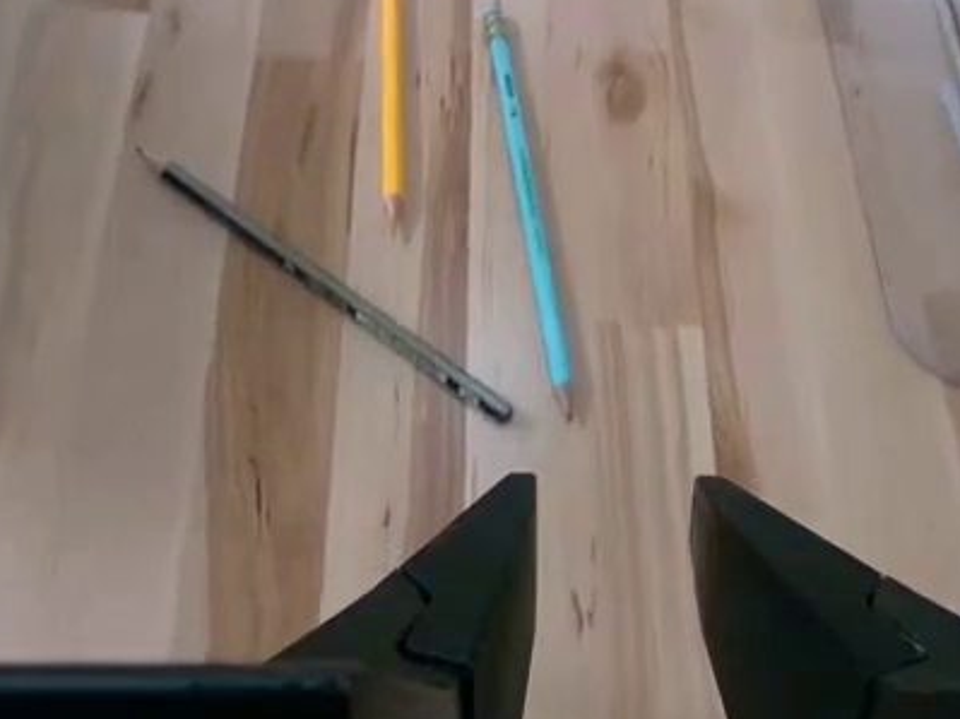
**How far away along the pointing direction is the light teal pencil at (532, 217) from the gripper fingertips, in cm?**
About 20.7 centimeters.

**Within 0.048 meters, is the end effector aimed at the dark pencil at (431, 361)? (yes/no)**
No.

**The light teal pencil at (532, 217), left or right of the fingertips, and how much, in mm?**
Left 20 millimeters.

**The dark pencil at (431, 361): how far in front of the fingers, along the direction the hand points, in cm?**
About 16.5 centimeters.

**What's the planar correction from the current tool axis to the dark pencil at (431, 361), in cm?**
Left 5.5 centimeters and down 3.3 centimeters.

